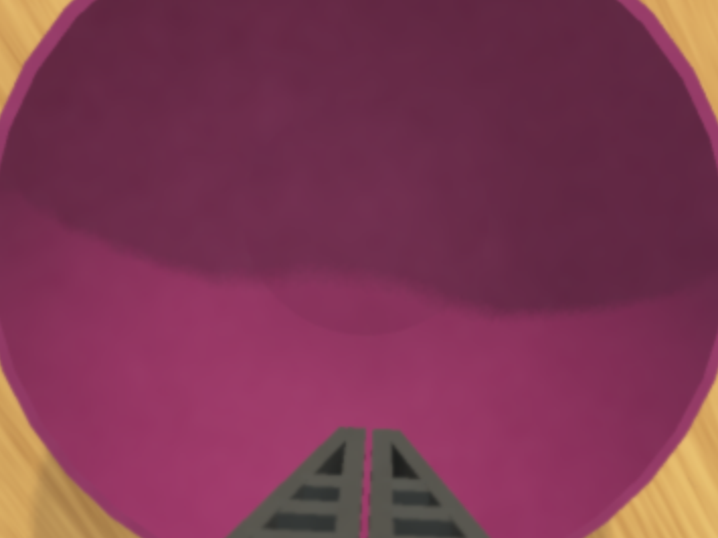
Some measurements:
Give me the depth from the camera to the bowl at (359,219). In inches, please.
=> ~10.1 inches.
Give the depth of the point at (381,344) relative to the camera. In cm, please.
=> ~26.8 centimeters.
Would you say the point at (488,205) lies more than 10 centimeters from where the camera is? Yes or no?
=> Yes.
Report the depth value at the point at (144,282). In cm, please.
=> ~24.9 centimeters.
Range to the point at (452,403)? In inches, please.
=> ~10.3 inches.
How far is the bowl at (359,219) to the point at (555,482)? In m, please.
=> ~0.090 meters.
